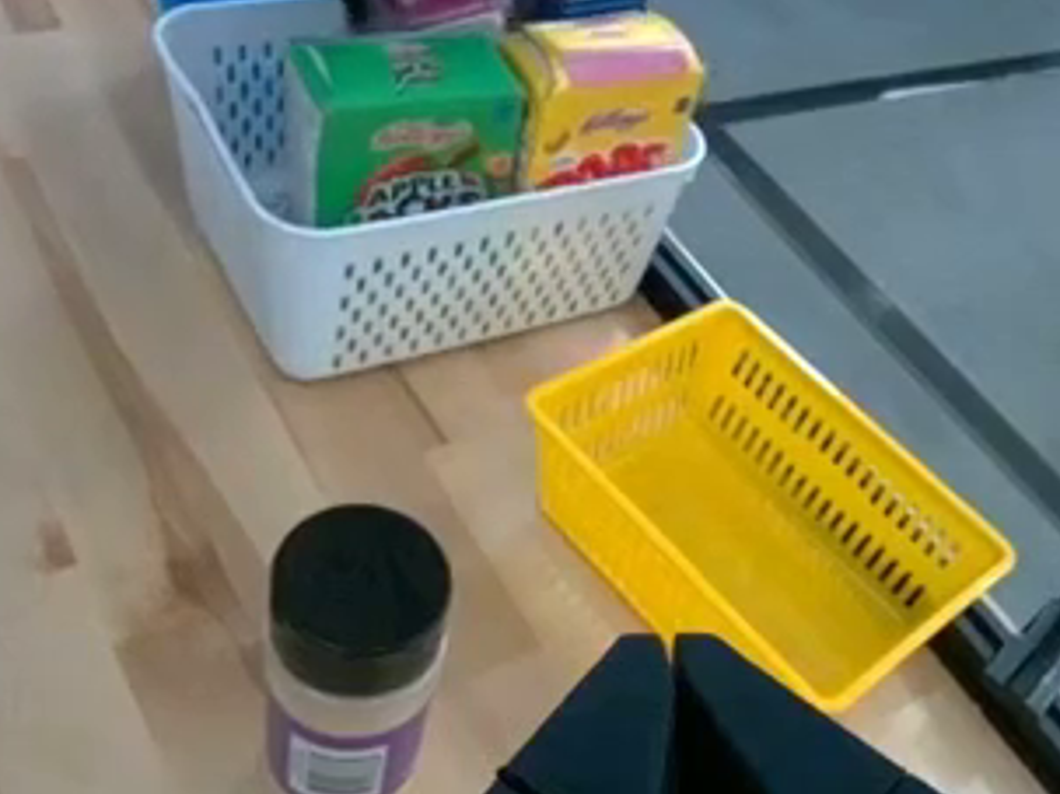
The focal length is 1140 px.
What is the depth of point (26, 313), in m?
0.45
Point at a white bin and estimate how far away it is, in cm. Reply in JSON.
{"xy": [369, 295], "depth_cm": 42.2}
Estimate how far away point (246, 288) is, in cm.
44.9
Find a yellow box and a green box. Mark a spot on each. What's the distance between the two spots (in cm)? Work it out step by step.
Yellow box: at (610, 71), depth ~ 41.0 cm
Green box: at (407, 99), depth ~ 37.6 cm
Offset across the image ~ 7.2 cm
Depth offset = 41.0 - 37.6 = 3.4 cm
Straight-line distance = sqrt(offset across the image**2 + depth offset**2) = sqrt(7.2**2 + 3.4**2) = 8.0 cm
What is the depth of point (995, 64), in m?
2.52
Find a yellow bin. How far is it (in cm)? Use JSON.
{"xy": [781, 540], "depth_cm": 45.4}
